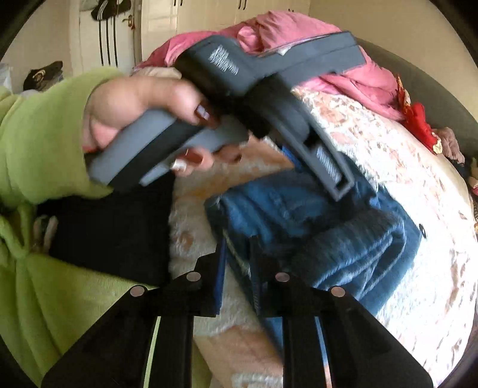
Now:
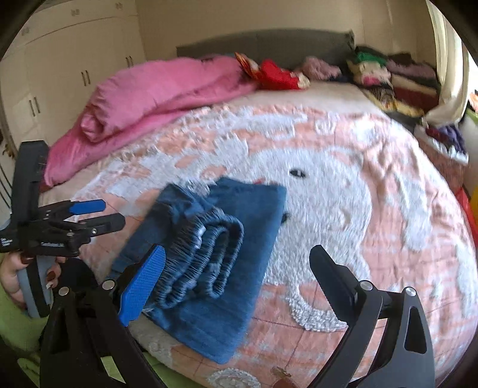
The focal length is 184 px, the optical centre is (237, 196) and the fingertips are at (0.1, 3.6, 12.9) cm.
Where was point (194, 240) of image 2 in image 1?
[380, 238]
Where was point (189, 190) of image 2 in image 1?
[365, 175]
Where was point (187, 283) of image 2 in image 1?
[346, 276]
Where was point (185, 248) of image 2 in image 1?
[368, 239]
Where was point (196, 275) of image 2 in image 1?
[356, 272]
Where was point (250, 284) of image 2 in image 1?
[373, 309]
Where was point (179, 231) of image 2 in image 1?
[364, 215]
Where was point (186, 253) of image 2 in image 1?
[365, 245]
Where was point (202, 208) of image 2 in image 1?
[378, 205]
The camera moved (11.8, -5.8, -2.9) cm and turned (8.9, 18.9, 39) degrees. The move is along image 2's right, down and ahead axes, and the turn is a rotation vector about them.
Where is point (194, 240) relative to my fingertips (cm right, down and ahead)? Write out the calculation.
Same point in image 1: (380, 238)
Lens distortion: too large to triangulate
Depth ≈ 17.0 cm
Right of the camera ≈ -4.1 cm
Down from the camera ≈ 4.2 cm
From the fingertips = (right, down, depth) - fingertips = (-4.1, 4.2, 17.0) - (0.1, 3.6, 12.9) = (-4.2, 0.6, 4.1) cm
Is that point where the fingertips would close? no
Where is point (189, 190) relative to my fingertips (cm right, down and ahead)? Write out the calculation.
Same point in image 1: (365, 175)
Lens distortion: too large to triangulate
Depth ≈ 25.5 cm
Right of the camera = (x - centre x) * depth / focal length = (189 - 237) * 25.5 / 184 = -6.7 cm
Down from the camera = (y - centre y) * depth / focal length = (190 - 196) * 25.5 / 184 = -0.8 cm
From the fingertips = (right, down, depth) - fingertips = (-6.7, -0.8, 25.5) - (0.1, 3.6, 12.9) = (-6.8, -4.4, 12.6) cm
Is that point where the fingertips would close? no
